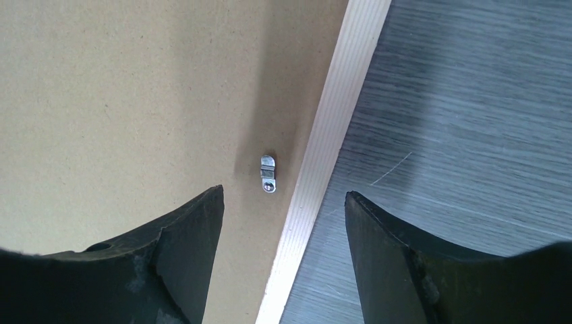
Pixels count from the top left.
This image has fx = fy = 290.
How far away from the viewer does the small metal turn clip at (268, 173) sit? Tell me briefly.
Its depth is about 172 mm.
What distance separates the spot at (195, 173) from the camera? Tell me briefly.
It's 186 mm away.
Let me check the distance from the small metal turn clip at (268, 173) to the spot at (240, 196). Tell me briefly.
It comes to 27 mm.
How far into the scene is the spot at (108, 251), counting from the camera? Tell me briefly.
Approximately 70 mm.
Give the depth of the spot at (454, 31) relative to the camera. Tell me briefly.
About 122 mm.
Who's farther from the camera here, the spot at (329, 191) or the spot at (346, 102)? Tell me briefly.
The spot at (329, 191) is more distant.
